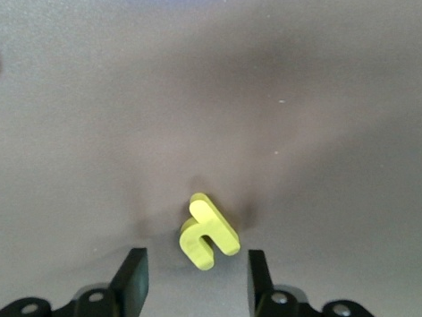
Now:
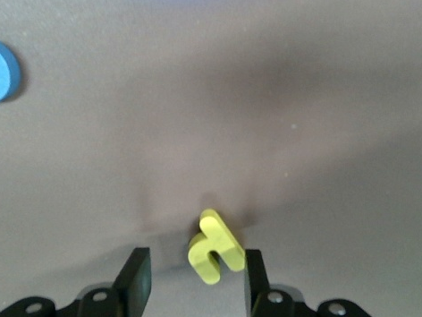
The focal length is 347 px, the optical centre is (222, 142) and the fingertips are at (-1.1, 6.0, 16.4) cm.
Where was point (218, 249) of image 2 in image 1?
[210, 234]
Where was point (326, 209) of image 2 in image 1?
[323, 195]
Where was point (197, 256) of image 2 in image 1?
[189, 241]
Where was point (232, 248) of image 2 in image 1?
[224, 232]
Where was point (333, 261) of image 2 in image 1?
[332, 248]
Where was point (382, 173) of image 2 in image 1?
[378, 157]
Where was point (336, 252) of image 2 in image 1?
[335, 238]
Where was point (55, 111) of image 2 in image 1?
[31, 98]
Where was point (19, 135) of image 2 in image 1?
out of view
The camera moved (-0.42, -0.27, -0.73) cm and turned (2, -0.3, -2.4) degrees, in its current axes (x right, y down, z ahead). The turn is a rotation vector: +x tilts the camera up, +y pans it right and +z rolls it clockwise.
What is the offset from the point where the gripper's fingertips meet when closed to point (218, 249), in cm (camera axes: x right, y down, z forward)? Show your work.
Match in image 1: (210, 234)
Lens distortion: small
Corrected for the turn = (210, 234) rotated by (-2, 0.3, 2.4) degrees = (208, 247)
Disparity in x = 208 - 218 = -10 px
Pixels from centre = 208 - 222 = -14 px
Depth = (focal length * move right - pixels from centre * move ahead) / disparity = (347 * (-0.42) - (-14) * (-0.73)) / (-10) = (-145.74 - 10.22) / (-10) = -155.96 / (-10) = 15.6 cm
Right of the camera = (x - centre x) * depth / focal length = (218 - 222) * 15.6 / 347 = -0.2 cm
Down from the camera = (y - centre y) * depth / focal length = (249 - 142) * 15.6 / 347 = 4.8 cm
Offset = (right, down, depth) - fingertips = (-0.2, 4.8, 15.6) - (-1.1, 6.0, 16.4) = (0.9, -1.2, -0.8) cm
Is that point where the fingertips would close? maybe
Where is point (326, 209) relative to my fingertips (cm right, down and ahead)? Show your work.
Match in image 1: (323, 195)
Lens distortion: small
Corrected for the turn = (323, 195) rotated by (-2, 0.3, 2.4) degrees = (323, 212)
Disparity in x = 323 - 326 = -3 px, too small to triangulate
Depth ~ 16.3 cm
Right of the camera = (x - centre x) * depth / focal length = (326 - 222) * 16.3 / 347 = 4.9 cm
Down from the camera = (y - centre y) * depth / focal length = (209 - 142) * 16.3 / 347 = 3.1 cm
Offset = (right, down, depth) - fingertips = (4.9, 3.1, 16.3) - (-1.1, 6.0, 16.4) = (6.0, -2.9, -0.1) cm
Is that point where the fingertips would close? no
